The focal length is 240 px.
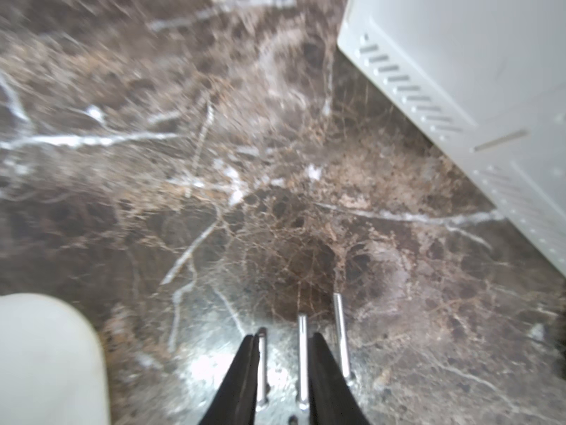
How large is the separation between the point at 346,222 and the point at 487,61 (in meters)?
0.078

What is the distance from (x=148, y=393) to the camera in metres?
0.130

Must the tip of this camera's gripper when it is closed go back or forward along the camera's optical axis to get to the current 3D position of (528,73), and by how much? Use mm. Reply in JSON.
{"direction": "back", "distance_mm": 22}

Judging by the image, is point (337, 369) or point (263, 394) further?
point (263, 394)

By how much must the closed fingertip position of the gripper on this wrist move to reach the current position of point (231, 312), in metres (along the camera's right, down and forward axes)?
(-0.027, 0.000, 0.034)

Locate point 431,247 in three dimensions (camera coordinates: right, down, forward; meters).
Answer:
(0.079, 0.017, 0.127)

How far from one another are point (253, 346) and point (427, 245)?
0.101 metres

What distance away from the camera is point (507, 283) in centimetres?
12.6

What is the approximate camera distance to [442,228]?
0.127m

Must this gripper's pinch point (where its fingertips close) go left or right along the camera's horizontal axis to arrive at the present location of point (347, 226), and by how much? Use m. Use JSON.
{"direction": "right", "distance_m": 0.035}

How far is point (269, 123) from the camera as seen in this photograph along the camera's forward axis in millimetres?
129

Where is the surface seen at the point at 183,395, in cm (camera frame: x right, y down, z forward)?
(-5.5, 9.4, 13.0)

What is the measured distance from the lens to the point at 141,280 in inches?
5.14

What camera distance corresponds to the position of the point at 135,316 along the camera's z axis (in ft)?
0.429

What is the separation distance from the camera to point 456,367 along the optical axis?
127 millimetres

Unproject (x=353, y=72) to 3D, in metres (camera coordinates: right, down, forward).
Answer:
(0.038, -0.070, 0.128)

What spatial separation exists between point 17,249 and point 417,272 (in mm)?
222

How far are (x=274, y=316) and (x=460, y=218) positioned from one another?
109 mm

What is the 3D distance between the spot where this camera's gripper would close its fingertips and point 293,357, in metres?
0.041

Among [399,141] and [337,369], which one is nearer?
[337,369]

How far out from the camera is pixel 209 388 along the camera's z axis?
0.425ft

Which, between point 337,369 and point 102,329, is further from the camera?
point 102,329

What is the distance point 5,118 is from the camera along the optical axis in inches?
5.22

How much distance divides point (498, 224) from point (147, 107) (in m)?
0.197

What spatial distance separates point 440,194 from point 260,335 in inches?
4.68
